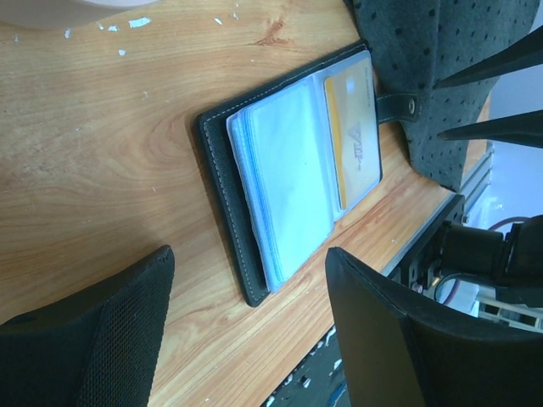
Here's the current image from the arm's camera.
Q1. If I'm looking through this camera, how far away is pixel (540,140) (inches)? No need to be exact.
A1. about 9 in

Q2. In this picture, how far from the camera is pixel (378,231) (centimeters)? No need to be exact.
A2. about 32 cm

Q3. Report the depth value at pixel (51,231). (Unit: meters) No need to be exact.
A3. about 0.11 m

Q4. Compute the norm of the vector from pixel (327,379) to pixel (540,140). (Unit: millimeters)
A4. about 217 mm

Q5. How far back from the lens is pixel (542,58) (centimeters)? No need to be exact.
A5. about 20 cm

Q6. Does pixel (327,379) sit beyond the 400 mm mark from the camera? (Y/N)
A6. N

